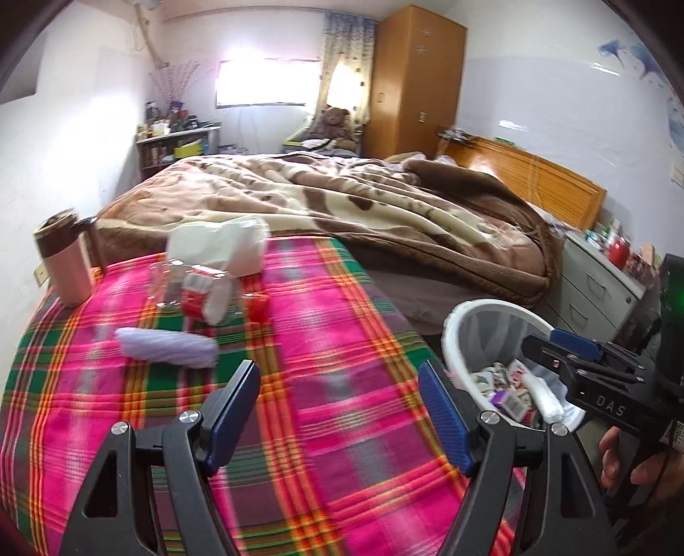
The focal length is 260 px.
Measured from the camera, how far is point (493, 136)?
1.377 meters

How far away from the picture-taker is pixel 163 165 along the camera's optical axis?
5.503 feet

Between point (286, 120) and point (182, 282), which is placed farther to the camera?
point (286, 120)

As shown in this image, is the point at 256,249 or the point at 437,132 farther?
the point at 437,132

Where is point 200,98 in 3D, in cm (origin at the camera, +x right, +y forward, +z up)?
(-130.4, 170.3, 185.9)

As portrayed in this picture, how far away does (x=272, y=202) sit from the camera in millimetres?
746

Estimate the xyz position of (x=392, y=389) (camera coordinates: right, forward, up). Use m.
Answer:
(0.051, 0.234, -0.088)

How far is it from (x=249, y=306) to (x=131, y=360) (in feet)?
0.491

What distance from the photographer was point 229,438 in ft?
0.248

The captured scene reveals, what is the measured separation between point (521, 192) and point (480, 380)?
138.9cm

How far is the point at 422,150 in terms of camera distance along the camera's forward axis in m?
1.804

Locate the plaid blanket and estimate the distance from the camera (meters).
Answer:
(325, 428), 0.197 meters

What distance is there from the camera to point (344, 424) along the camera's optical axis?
20.2 centimetres

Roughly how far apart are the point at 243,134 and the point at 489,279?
2477mm

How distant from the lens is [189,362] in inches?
8.31

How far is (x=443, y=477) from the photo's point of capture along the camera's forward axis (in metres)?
0.164

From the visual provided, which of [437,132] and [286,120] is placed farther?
[286,120]

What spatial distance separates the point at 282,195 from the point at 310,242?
16.59 inches
